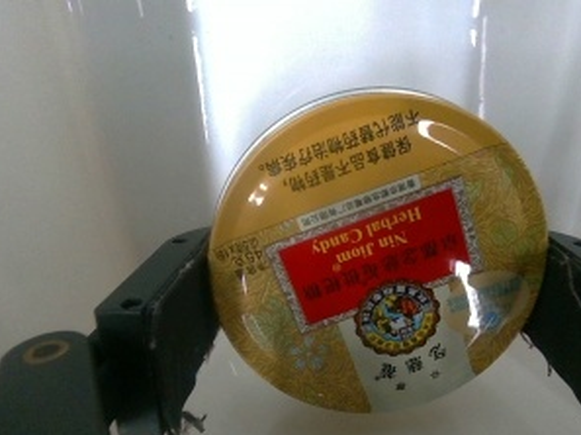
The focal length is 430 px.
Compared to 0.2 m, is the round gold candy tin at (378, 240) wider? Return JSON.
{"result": false}
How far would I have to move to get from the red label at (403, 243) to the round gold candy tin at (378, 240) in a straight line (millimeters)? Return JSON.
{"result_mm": 5}
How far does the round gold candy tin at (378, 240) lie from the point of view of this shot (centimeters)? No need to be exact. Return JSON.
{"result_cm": 8}
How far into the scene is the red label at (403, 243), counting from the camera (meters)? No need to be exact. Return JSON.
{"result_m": 0.08}
